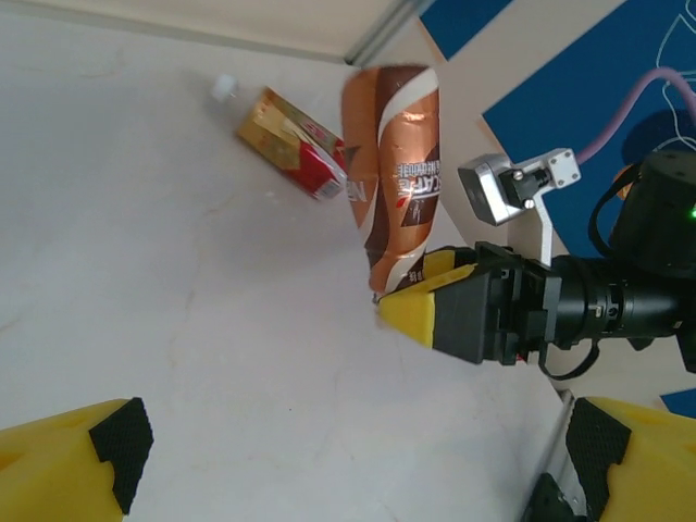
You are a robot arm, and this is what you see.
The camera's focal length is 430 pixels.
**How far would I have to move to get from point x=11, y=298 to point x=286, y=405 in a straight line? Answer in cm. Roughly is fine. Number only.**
22

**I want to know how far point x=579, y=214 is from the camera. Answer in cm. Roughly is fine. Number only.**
68

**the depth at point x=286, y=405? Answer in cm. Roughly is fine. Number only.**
39

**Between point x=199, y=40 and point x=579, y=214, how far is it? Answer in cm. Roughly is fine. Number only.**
61

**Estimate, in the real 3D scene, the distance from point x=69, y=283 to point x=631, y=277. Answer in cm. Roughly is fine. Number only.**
39

